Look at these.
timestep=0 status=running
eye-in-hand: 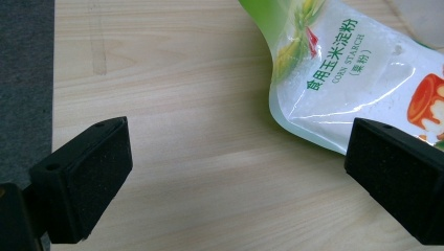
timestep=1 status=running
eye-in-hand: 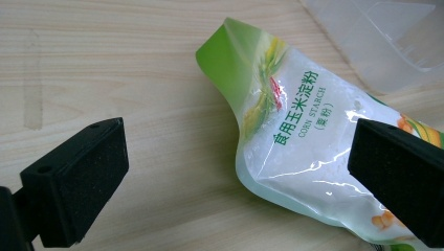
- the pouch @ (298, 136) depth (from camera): 16.4 cm
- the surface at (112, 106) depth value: 16.5 cm
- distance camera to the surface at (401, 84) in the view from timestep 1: 24.4 cm
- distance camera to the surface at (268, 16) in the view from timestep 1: 28.5 cm
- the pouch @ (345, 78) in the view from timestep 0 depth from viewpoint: 16.7 cm
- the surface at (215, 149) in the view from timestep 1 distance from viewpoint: 17.3 cm
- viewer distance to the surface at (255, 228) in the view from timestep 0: 14.8 cm
